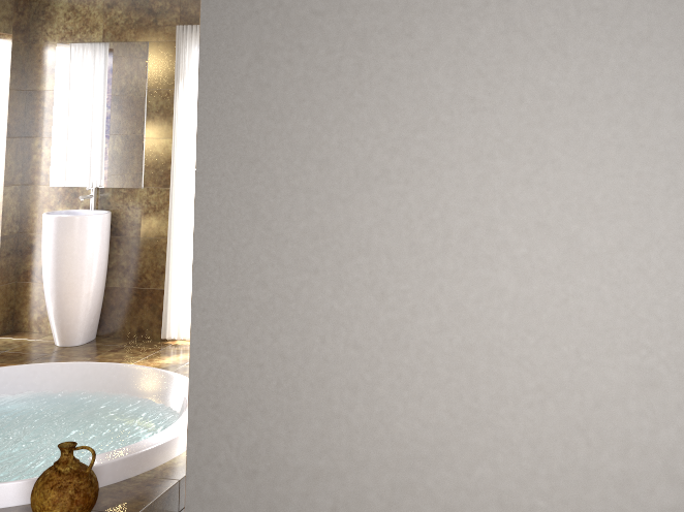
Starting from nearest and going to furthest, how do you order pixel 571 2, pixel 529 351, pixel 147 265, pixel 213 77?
pixel 571 2 < pixel 529 351 < pixel 213 77 < pixel 147 265

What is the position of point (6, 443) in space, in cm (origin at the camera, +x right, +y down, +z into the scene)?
(-153, 81, 460)

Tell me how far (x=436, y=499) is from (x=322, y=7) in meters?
1.21

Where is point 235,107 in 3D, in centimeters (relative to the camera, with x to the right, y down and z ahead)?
(-28, -38, 235)

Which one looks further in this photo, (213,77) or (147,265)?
(147,265)

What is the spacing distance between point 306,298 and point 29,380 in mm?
3478

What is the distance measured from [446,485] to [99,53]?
5279 mm

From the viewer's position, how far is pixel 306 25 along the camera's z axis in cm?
226

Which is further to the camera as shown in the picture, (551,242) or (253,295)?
(253,295)

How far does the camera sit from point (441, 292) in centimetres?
225

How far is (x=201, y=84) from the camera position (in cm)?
237

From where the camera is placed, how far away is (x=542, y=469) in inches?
88.1

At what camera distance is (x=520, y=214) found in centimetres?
217

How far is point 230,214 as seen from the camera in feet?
7.84

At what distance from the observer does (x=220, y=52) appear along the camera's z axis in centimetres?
234

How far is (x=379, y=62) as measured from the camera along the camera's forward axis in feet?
7.28

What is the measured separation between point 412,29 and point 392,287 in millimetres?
637

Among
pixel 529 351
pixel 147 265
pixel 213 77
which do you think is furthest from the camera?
pixel 147 265

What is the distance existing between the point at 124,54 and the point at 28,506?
148 inches

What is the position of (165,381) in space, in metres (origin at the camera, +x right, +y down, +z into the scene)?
(-0.93, 0.63, 5.21)

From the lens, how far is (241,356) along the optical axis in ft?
7.97

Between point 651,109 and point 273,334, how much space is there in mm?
1090

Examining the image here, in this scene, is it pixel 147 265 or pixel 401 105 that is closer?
pixel 401 105
